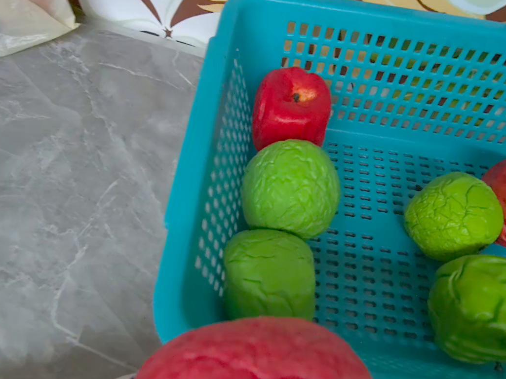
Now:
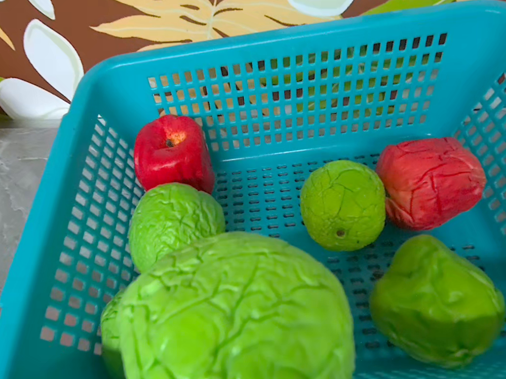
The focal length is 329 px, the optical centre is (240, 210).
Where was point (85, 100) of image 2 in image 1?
[232, 27]
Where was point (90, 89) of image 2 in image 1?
[236, 17]
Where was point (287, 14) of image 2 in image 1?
out of view
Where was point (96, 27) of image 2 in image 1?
out of view
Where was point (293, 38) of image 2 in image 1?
[450, 27]
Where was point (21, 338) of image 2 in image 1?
[188, 262]
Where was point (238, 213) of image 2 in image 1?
hidden
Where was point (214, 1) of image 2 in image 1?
out of view
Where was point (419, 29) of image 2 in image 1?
out of view
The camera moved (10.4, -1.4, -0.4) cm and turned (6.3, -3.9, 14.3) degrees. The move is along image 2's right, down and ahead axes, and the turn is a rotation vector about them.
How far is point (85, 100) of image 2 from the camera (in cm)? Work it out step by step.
Same point in image 1: (232, 27)
Lens distortion: small, but non-square pixels can throw off triangulation
Depth by eye ≈ 25.5 cm
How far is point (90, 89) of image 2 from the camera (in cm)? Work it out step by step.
Same point in image 1: (236, 17)
Lens distortion: small, but non-square pixels can throw off triangulation
Depth by eye ≈ 26.2 cm
